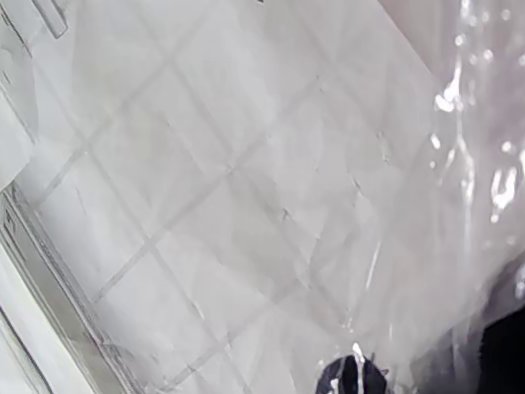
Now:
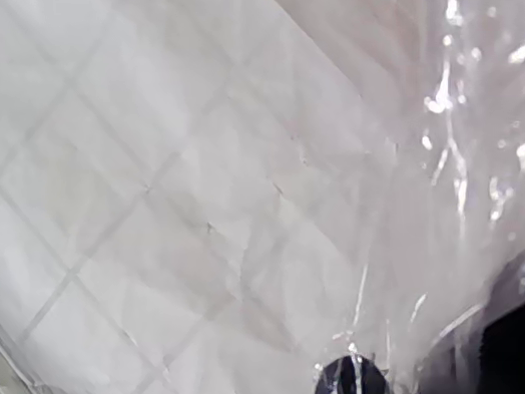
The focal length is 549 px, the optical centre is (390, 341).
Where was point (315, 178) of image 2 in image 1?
[394, 178]
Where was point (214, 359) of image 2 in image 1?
[275, 341]
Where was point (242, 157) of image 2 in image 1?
[326, 150]
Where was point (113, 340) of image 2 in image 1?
[181, 311]
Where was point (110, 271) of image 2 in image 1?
[186, 244]
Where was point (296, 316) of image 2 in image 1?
[358, 309]
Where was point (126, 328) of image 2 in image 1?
[195, 301]
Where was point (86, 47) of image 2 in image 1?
[188, 26]
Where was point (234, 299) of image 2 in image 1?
[301, 286]
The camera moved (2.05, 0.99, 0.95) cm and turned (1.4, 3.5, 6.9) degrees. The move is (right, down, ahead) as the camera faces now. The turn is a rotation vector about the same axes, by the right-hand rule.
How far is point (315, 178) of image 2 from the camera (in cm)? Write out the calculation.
Match in image 1: (394, 178)
Lens distortion: small
Corrected for the turn = (394, 178) rotated by (-1.4, -3.5, -6.9) degrees = (342, 195)
Parallax in x = 342 − 315 = 27 px
Pixels from centre = 342 − 390 = -48 px
Depth = (focal length × move right − pixels from centre × move ahead) ÷ parallax = (549 × 2.05 − (-48) × 0.95) ÷ 27 = (1125.45 − (-45.6)) ÷ 27 = 1171.05 ÷ 27 = 43.4 cm
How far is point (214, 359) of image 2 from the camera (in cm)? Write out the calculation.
Match in image 1: (275, 341)
Lens distortion: small
Corrected for the turn = (275, 341) rotated by (-1.4, -3.5, -6.9) degrees = (241, 371)
Parallax in x = 241 − 214 = 27 px
Pixels from centre = 241 − 390 = -149 px
Depth = (focal length × move right − pixels from centre × move ahead) ÷ parallax = (549 × 2.05 − (-149) × 0.95) ÷ 27 = (1125.45 − (-141.55)) ÷ 27 = 1267 ÷ 27 = 46.9 cm
